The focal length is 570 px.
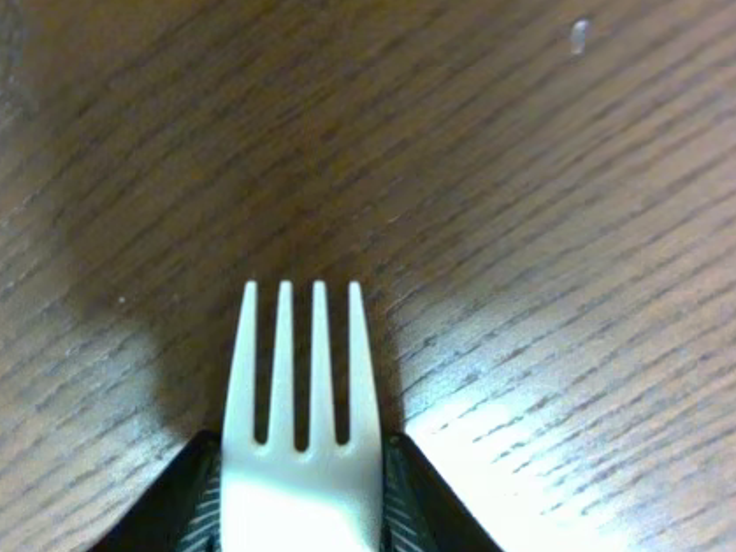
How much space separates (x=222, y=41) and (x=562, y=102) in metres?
0.046

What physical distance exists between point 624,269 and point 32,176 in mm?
87

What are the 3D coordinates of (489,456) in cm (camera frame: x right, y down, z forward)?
(2.0, 3.0, 9.8)

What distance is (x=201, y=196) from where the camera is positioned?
0.079 metres

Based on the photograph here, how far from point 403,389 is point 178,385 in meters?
0.036

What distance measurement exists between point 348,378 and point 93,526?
0.055 metres

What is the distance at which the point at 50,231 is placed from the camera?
0.258ft

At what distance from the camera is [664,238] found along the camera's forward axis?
8.7 centimetres

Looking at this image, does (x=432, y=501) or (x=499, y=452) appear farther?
(x=499, y=452)

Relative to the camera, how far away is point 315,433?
0.277ft

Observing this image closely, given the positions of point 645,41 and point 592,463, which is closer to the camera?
point 645,41

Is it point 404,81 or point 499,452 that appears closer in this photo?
point 404,81

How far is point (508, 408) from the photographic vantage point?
0.095m

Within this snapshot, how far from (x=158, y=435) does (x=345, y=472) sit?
3.2cm

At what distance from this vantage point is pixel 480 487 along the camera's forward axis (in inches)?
3.93

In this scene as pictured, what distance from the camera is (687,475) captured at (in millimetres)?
102

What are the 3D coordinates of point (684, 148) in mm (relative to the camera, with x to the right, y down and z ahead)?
(43, -17, 83)

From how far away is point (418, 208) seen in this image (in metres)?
0.083

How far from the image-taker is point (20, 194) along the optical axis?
7.6cm

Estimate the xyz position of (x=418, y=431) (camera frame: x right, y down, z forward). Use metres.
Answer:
(0.008, 0.025, 0.095)

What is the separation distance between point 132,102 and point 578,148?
0.201 feet
